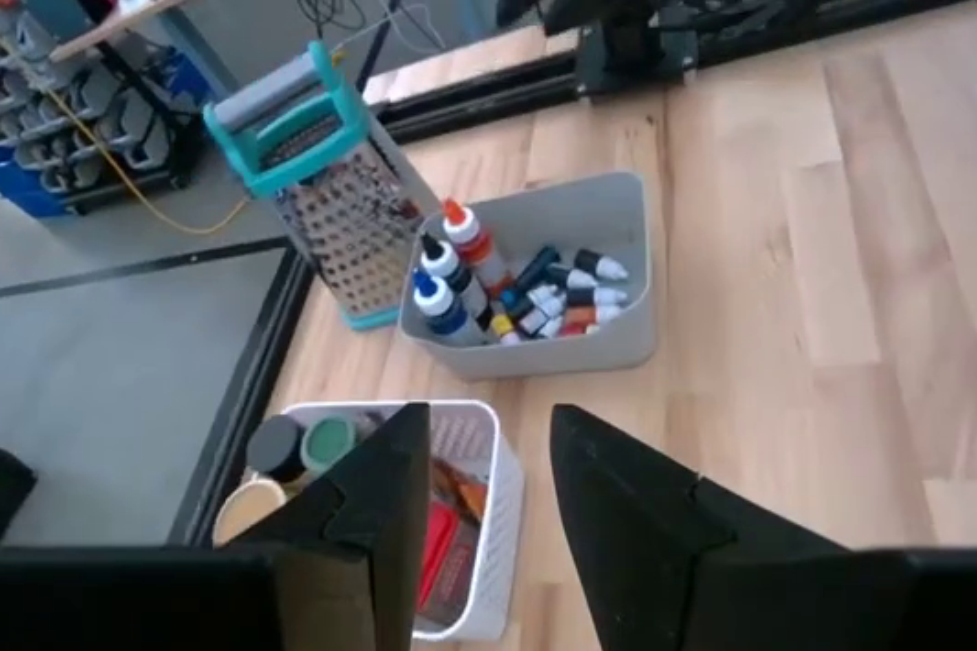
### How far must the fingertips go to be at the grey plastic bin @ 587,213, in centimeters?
42.8 centimeters

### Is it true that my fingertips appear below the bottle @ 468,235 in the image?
yes

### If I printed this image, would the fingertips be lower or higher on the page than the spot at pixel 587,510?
higher

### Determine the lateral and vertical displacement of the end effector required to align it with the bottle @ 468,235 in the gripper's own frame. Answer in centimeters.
1.2 centimeters right; 3.7 centimeters down

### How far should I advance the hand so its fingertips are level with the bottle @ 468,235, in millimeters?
392 millimeters

